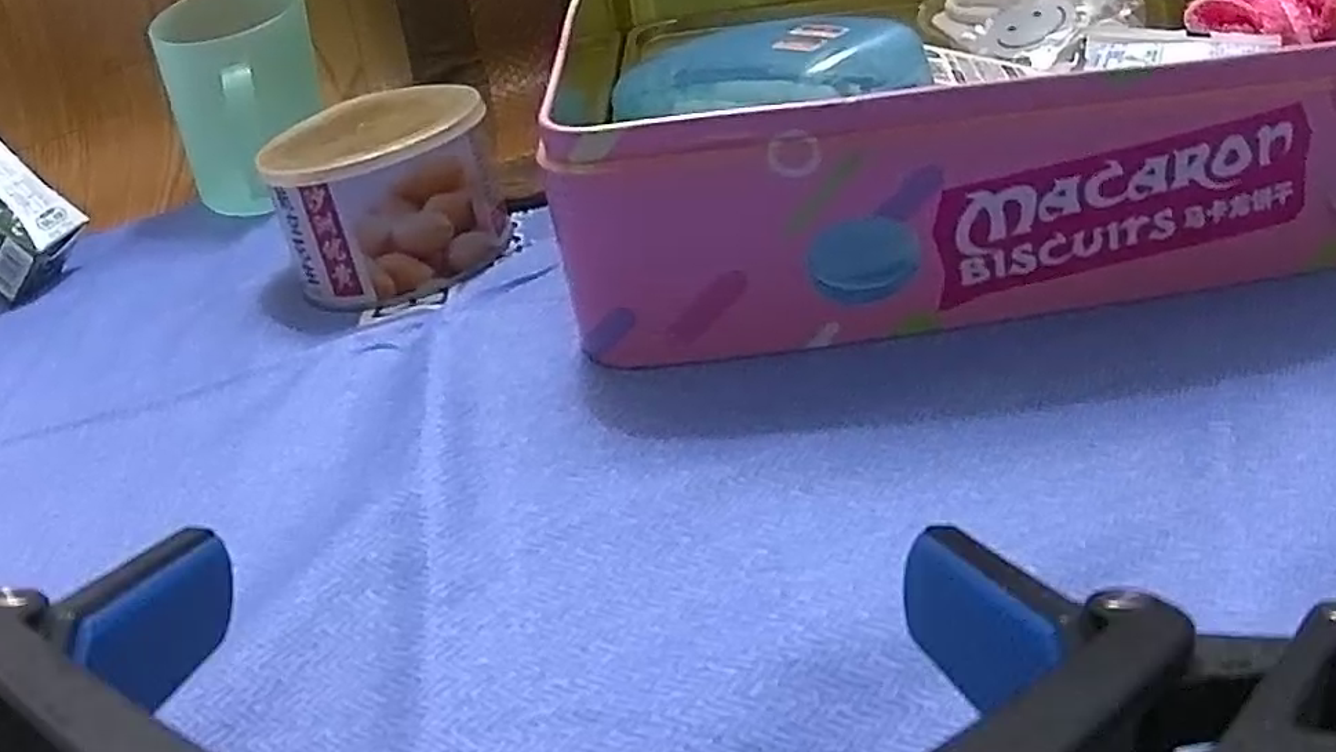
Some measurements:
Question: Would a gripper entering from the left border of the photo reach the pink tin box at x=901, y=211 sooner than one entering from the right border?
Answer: no

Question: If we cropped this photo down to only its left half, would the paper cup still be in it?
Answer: yes

